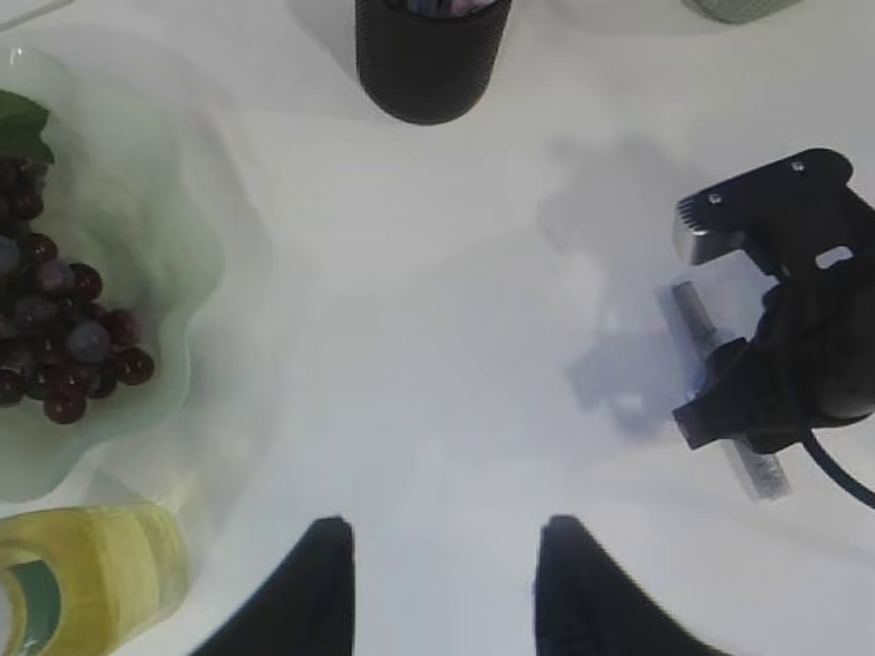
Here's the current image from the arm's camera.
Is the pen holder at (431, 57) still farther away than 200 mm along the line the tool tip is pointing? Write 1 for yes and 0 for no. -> 1
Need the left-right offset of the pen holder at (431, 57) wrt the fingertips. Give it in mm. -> left by 5
